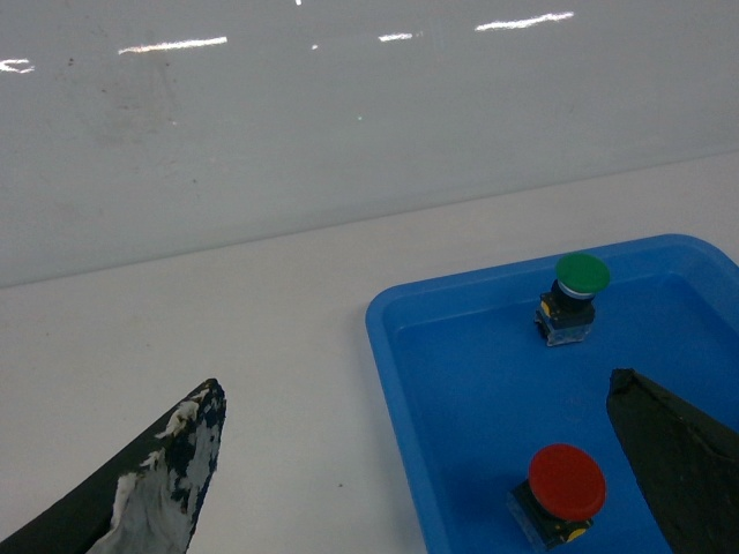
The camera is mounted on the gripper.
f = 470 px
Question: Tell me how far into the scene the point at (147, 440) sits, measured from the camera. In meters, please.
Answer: 0.077 m

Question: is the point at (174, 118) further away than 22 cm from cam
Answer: yes

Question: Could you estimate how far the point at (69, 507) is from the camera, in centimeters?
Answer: 6.5 cm

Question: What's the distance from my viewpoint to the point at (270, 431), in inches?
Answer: 13.5 in

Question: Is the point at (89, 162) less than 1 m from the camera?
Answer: yes

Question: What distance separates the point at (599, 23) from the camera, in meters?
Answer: 0.479 m

